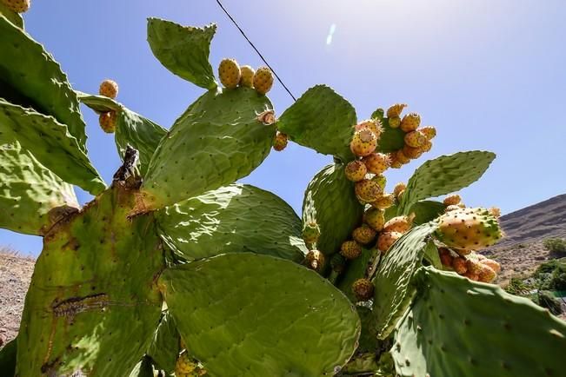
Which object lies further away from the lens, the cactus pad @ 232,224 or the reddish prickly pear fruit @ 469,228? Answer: the cactus pad
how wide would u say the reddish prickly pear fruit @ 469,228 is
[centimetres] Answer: 5.3 cm
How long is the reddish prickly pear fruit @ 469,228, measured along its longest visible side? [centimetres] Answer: 8.1 cm
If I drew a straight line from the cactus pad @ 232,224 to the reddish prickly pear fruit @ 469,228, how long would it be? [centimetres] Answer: 39.4 cm
